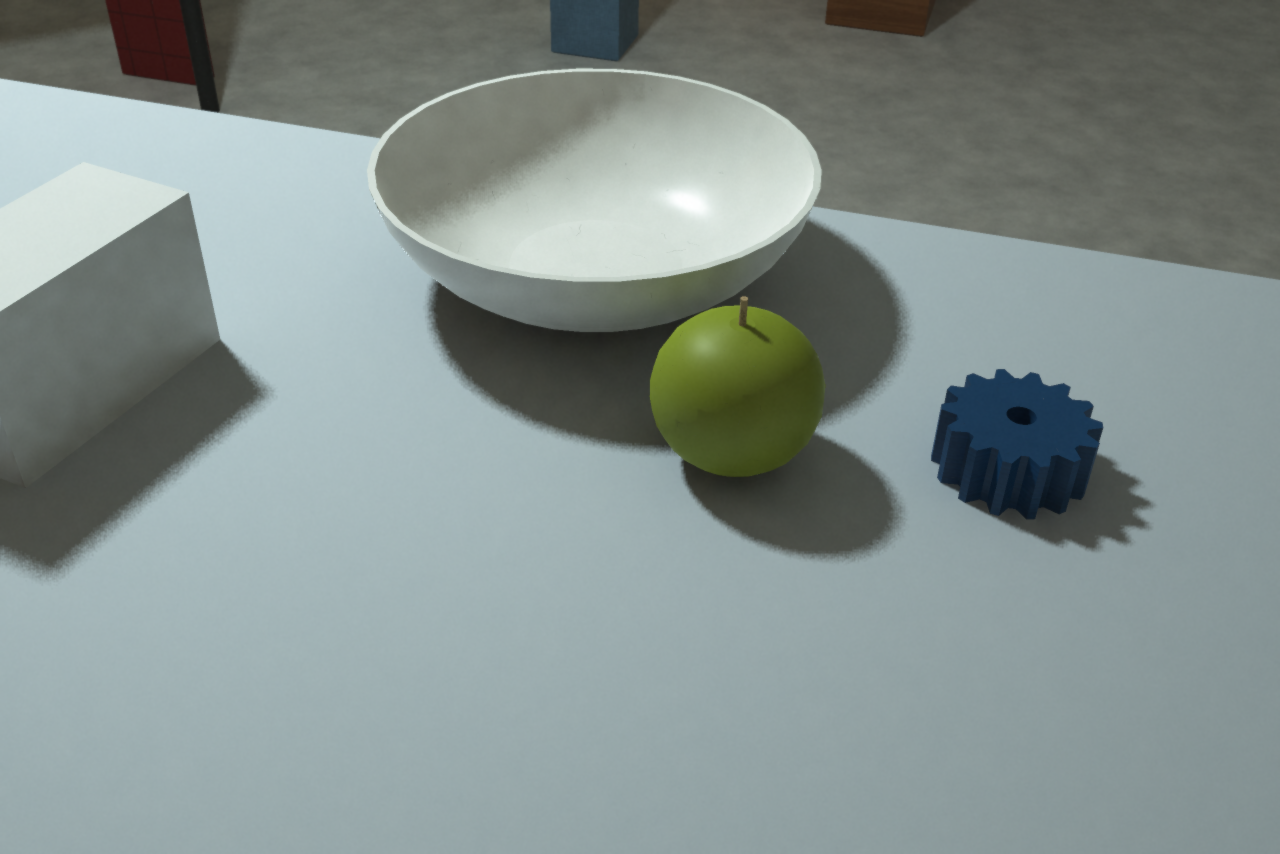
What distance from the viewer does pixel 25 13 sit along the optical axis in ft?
7.791

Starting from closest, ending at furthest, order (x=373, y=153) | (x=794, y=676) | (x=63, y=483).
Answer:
(x=794, y=676), (x=63, y=483), (x=373, y=153)

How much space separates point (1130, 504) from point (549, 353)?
221 millimetres

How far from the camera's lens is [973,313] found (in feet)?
1.811

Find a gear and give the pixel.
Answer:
[1016,443]

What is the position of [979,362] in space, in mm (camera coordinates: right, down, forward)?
(133, -25, 525)

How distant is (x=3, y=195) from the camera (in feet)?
2.017

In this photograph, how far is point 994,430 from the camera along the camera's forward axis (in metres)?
0.453

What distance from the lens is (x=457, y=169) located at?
23.19 inches

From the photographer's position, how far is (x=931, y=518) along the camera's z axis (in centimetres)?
45.2

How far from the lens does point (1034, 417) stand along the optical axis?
0.462 m

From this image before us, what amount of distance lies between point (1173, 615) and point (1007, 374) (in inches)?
4.11

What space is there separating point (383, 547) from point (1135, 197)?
1718mm

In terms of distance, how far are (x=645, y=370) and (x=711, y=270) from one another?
5.6cm

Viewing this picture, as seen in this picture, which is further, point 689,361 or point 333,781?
point 689,361

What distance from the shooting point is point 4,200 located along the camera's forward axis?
2.005 feet

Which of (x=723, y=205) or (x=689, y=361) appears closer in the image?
(x=689, y=361)

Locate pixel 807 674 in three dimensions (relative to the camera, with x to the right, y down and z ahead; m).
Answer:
(0.050, 0.074, 0.397)
